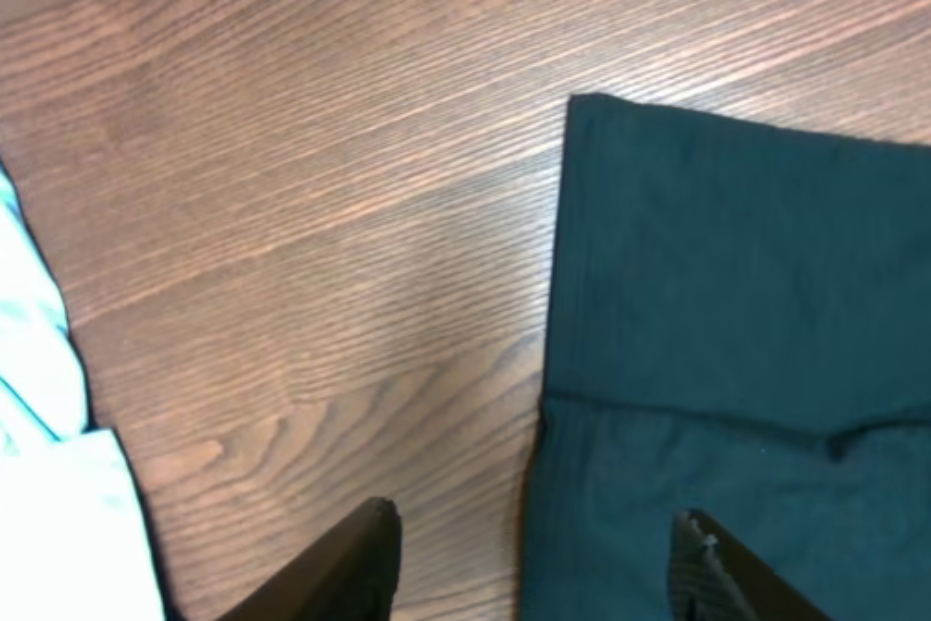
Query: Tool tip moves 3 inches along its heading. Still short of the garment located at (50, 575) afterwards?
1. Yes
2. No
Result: 1.
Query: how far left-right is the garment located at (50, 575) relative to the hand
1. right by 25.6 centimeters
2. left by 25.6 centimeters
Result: 2.
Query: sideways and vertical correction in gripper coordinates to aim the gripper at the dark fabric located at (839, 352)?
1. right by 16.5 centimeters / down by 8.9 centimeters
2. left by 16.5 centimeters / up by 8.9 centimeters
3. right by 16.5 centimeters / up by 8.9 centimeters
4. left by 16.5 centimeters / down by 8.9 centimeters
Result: 1.
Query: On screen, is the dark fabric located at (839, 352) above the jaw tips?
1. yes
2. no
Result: 1.
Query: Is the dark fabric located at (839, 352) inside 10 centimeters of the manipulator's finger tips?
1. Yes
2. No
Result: 2.
